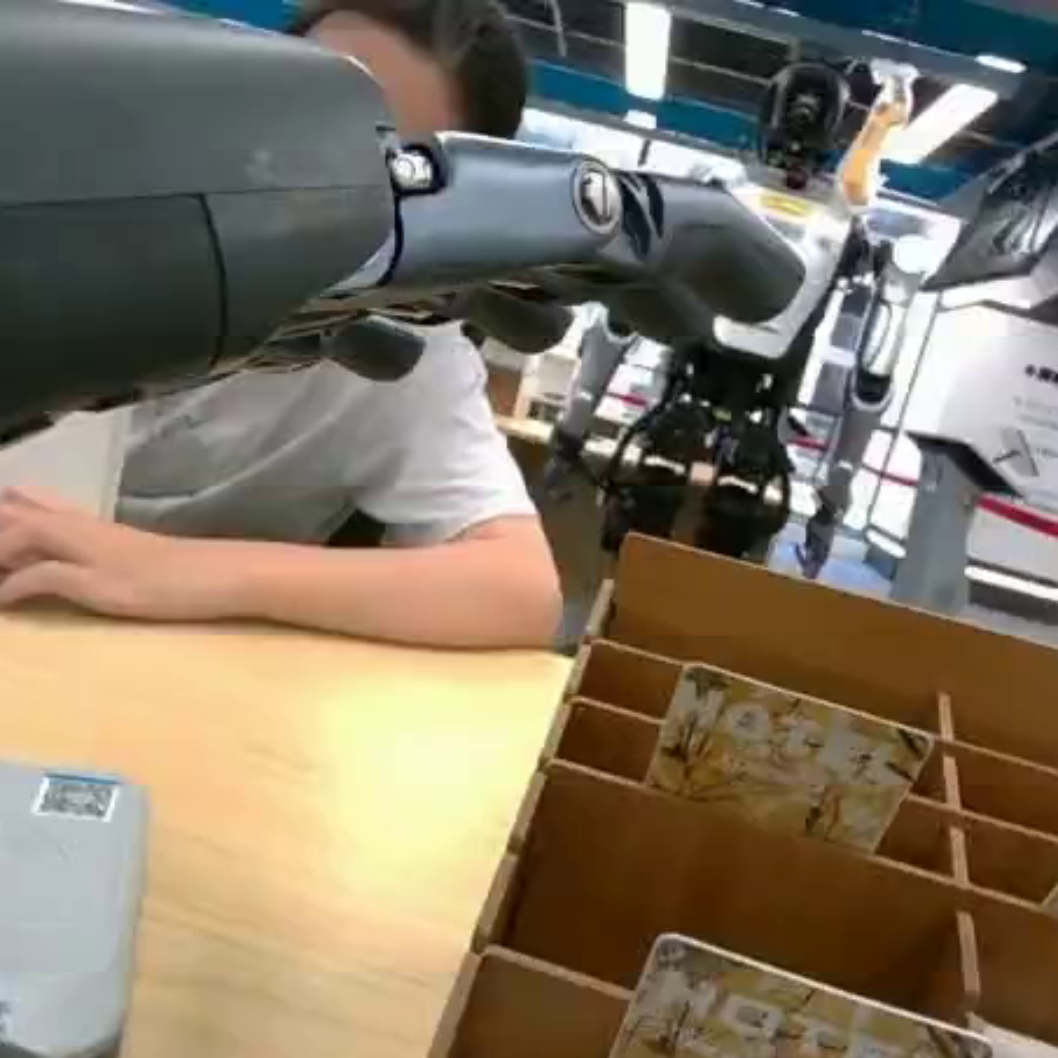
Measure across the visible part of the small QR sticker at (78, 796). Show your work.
Physical size ≈ 2.0 cm
Edges: (40, 792), (114, 801)
Size in the image = √((114 - 40)² + (801 - 792)²) = 75 px
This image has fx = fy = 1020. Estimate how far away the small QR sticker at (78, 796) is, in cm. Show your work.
Depth = focal length × physical size / size in the image = 1020 × 2.0 / 75 = 27.2 cm
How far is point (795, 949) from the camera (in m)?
0.216
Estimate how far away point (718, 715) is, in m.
0.203
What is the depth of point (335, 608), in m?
0.524
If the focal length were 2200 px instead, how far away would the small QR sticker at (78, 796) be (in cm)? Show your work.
Depth = focal length × physical size / size in the image = 2200 × 2.0 / 75 = 58.7 cm
